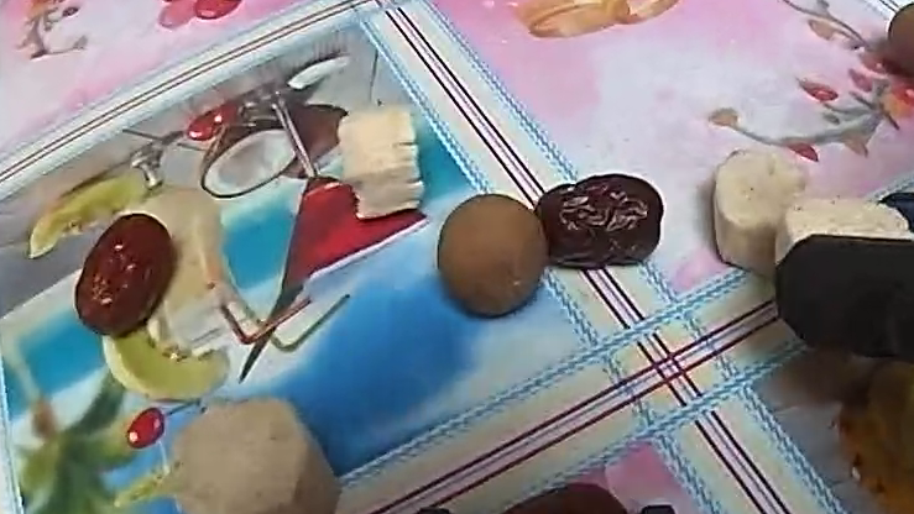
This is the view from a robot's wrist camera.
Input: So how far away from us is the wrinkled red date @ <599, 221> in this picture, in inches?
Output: around 5.8 inches
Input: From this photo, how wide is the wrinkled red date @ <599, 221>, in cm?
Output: around 2.4 centimeters
